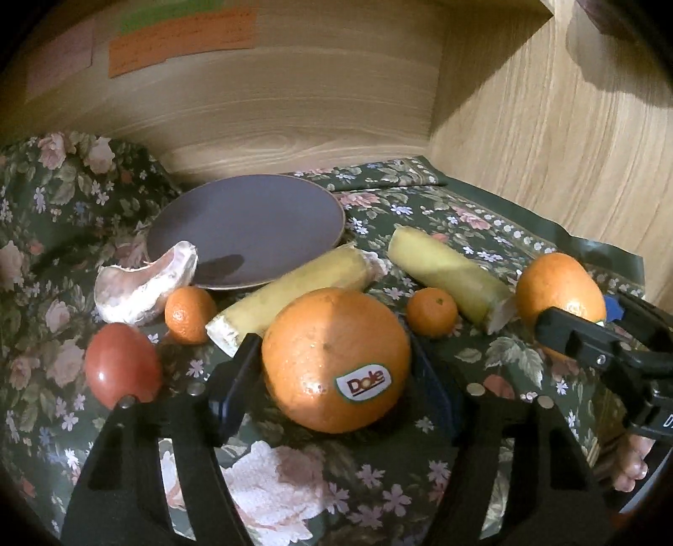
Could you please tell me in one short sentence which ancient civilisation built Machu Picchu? Machu Picchu was built by the Inca civilisation.
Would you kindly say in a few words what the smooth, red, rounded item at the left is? A red tomato
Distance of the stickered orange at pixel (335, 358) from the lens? Approximately 8.8 centimetres.
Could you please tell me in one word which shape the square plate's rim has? Round
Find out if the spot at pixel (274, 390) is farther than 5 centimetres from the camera Yes.
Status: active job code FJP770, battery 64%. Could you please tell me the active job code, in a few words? It is FJP770
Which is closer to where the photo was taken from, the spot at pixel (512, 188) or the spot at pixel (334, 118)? The spot at pixel (512, 188).
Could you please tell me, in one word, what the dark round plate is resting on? Tablecloth
